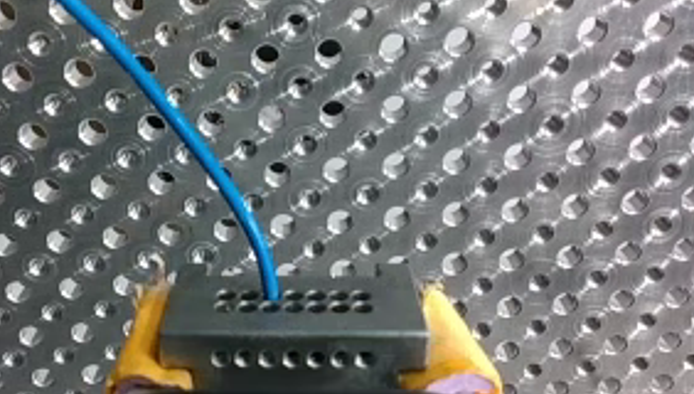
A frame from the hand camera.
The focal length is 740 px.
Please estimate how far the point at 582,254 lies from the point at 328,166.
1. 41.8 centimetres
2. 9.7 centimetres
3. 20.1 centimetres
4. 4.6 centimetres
2
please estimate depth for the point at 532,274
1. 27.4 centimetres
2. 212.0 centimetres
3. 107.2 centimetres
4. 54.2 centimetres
1
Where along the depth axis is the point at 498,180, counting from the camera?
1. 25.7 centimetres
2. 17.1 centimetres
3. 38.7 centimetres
1
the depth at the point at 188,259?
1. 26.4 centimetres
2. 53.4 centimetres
1
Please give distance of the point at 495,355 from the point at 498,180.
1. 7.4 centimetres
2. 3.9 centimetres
1
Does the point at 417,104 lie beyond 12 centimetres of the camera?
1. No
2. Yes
2
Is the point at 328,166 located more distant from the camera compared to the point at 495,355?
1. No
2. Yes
1
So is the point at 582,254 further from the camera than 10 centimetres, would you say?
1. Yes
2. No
1
